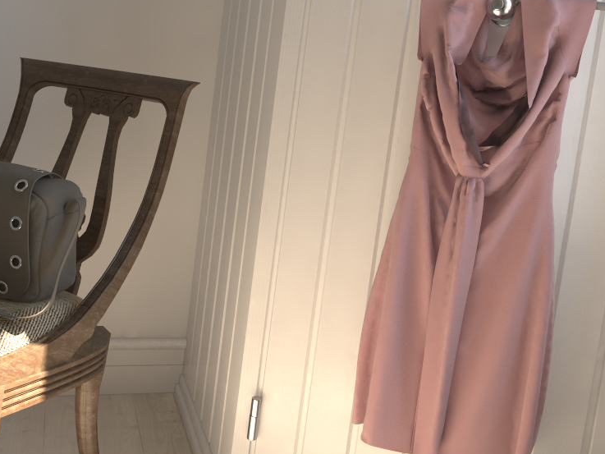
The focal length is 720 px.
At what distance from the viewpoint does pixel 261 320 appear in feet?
4.87

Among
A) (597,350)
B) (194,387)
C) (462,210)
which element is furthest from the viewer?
(194,387)

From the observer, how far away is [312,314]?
1431mm

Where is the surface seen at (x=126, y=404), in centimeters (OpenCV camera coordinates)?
(-47, 47, 203)

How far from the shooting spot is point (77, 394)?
144 centimetres

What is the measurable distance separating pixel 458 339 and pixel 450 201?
24 centimetres

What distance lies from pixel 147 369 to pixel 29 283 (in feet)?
2.90

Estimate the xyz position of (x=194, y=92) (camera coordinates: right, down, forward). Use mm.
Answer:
(-293, -367, 1961)

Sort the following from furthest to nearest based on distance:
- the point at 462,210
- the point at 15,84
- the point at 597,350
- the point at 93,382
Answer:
the point at 15,84 → the point at 93,382 → the point at 597,350 → the point at 462,210

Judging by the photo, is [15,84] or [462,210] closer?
[462,210]

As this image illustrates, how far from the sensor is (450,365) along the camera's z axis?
126cm

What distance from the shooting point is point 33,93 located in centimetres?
160

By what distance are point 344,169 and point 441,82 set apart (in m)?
0.27

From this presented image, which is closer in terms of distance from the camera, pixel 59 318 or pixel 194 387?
pixel 59 318

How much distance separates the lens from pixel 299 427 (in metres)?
1.48

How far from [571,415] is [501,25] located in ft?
2.35

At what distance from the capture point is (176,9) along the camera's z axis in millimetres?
1894

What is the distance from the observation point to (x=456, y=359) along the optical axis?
1.27 m

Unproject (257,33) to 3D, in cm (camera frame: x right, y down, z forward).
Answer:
(-10, -43, 157)

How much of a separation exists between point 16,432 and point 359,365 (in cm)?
96

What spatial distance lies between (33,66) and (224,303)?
68cm

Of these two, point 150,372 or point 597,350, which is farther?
point 150,372

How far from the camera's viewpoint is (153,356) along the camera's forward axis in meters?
2.09
